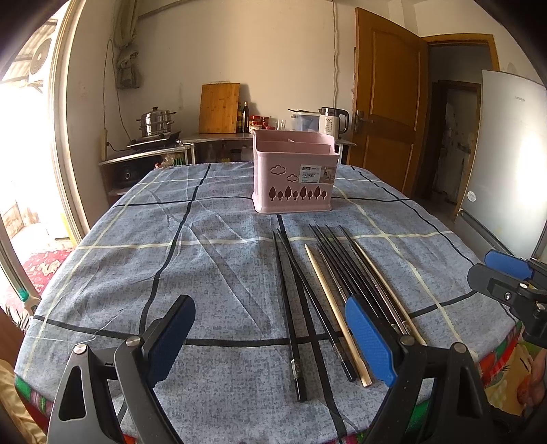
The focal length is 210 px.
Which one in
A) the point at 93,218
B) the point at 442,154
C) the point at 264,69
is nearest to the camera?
the point at 93,218

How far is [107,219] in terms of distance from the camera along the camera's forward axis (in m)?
0.34

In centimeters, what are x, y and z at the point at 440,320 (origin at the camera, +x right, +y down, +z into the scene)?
(19.8, 9.5, 17.2)

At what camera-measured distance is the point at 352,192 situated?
47.7 centimetres

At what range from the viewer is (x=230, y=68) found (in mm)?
1257

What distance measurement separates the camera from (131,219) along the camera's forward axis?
336mm

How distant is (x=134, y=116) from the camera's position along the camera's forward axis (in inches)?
51.07

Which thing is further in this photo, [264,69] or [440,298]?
[264,69]

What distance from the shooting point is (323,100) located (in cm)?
148.4

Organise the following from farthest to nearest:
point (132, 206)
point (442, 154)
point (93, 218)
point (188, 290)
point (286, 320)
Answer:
point (442, 154), point (93, 218), point (132, 206), point (188, 290), point (286, 320)

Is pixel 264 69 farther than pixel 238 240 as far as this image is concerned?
Yes

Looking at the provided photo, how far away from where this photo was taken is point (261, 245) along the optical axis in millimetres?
284

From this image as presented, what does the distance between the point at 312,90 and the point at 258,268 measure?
1792 mm

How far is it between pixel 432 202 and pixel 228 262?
3.52m

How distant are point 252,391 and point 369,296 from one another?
0.516 feet

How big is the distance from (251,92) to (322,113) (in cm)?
64.2

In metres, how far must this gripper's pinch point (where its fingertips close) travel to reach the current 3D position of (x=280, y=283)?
0.10

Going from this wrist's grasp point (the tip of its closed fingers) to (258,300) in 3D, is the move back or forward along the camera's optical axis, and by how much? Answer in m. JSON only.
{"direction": "forward", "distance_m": 0.079}

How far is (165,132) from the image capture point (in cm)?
122.7

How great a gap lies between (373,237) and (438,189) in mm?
3636

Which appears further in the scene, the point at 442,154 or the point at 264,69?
the point at 442,154

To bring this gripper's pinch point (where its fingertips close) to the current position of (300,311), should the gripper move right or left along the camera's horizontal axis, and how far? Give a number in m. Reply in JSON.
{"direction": "right", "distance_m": 0.030}

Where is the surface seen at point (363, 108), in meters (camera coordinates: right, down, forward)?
(0.686, -0.977, 1.232)

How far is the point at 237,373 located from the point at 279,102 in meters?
1.82

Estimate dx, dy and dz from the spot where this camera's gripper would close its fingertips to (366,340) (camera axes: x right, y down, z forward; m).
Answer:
(0.045, 0.013, -0.047)

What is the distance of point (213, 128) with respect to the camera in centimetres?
146.3

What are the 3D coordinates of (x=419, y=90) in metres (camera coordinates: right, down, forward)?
(1.277, -1.279, 1.112)
